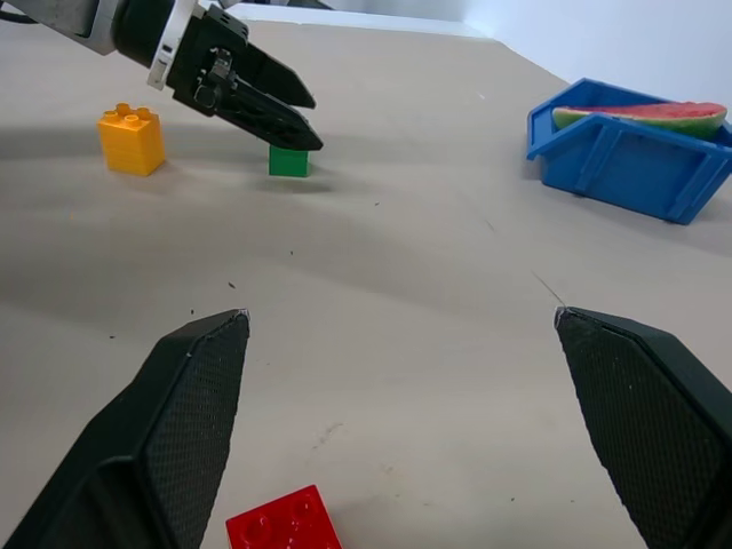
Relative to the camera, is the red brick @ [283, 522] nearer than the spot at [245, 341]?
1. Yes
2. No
2.
